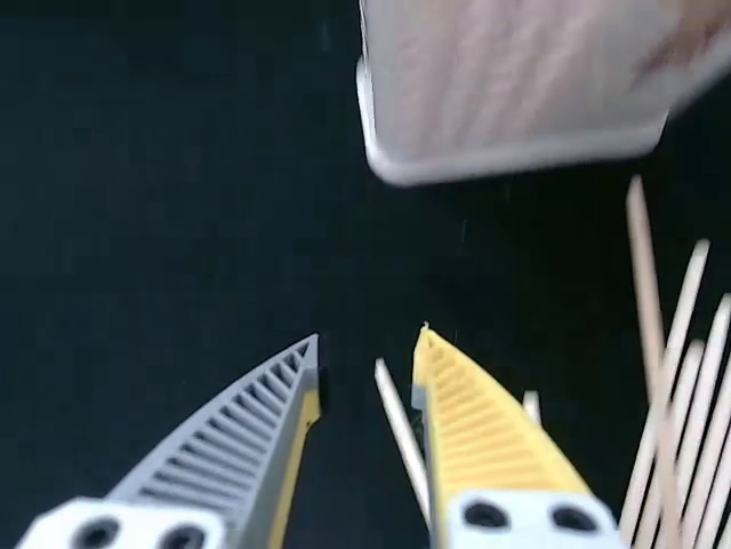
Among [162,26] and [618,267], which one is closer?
[618,267]

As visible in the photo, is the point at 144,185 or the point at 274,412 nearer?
the point at 274,412

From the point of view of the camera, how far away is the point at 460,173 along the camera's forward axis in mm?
241

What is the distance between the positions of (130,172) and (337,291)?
0.117 meters

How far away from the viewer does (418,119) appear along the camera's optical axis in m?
0.197

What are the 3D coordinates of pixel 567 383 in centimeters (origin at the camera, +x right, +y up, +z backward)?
(9.0, -4.8, -21.8)

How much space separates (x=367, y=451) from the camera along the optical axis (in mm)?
215

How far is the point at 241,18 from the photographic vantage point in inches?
10.61

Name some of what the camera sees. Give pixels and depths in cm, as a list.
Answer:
- loose chopstick [400,429]: 21.7 cm

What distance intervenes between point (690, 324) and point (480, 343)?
3.52 inches

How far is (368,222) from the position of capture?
0.240 m

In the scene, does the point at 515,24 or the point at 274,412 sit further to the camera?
the point at 515,24

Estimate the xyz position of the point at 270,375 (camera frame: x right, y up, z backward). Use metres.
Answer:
(-0.017, -0.022, -0.107)

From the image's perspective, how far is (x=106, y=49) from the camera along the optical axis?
0.269m

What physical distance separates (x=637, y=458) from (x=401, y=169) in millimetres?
156

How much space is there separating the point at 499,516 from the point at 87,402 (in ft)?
0.671

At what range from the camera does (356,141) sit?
0.250 meters

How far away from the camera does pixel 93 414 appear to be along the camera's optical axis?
224 mm
